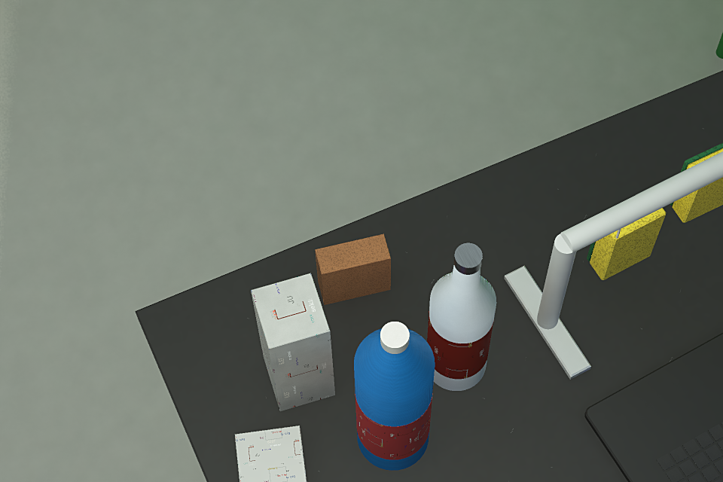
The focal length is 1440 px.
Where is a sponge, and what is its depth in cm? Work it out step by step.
Pixel: (626, 246)
Endpoints: (591, 264), (659, 230)
Size in the image = √((659 - 591)² + (264 - 230)²) = 76 px
Actual size ≈ 9.5 cm
Depth = focal length × actual size / size in the image = 1440 × 9.5 / 76 = 180.0 cm
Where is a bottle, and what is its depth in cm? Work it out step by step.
Pixel: (461, 321)
Endpoints: (428, 314), (493, 319)
Size in the image = √((493 - 428)² + (319 - 314)²) = 65 px
Actual size ≈ 7.4 cm
Depth = focal length × actual size / size in the image = 1440 × 7.4 / 65 = 163.9 cm
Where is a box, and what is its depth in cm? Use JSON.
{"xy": [294, 341], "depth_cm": 161.5}
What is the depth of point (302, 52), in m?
2.82
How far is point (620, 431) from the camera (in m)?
1.76
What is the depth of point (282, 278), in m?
1.87
